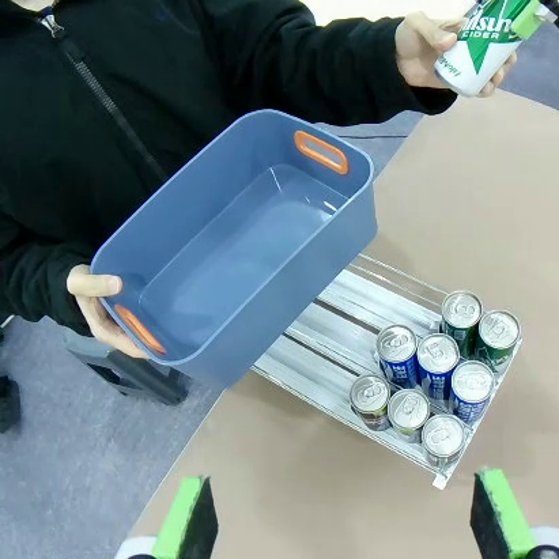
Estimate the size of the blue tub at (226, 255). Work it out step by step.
Physical size ≈ 29.1 cm
Edge pixels: (139, 345), (337, 138)
Apparent size = √((337 − 139)² + (345 − 138)²) = 286 px
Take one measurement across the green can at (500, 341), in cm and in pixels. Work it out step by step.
Physical size ≈ 5.1 cm
Edge pixels: (478, 330), (515, 348)
Apparent size = √((515 − 478)² + (348 − 330)²) = 41 px
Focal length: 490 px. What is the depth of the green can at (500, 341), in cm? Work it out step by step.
Depth = focal length × physical size / apparent size = 490 × 5.1 / 41 = 61.0 cm
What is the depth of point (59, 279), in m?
0.522
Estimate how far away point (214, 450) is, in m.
0.736
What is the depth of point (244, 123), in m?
0.513
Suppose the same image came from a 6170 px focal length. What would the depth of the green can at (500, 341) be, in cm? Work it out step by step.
Depth = focal length × physical size / apparent size = 6170 × 5.1 / 41 = 767.5 cm
